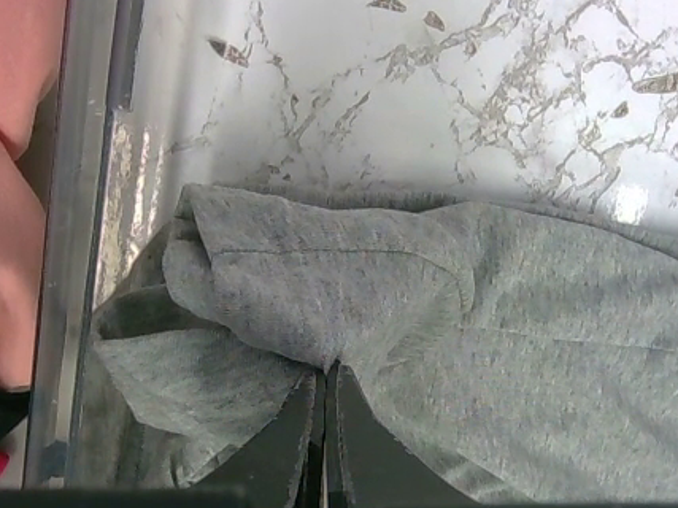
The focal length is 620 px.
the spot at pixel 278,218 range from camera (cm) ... 19
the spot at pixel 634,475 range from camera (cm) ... 28
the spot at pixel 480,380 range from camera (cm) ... 26
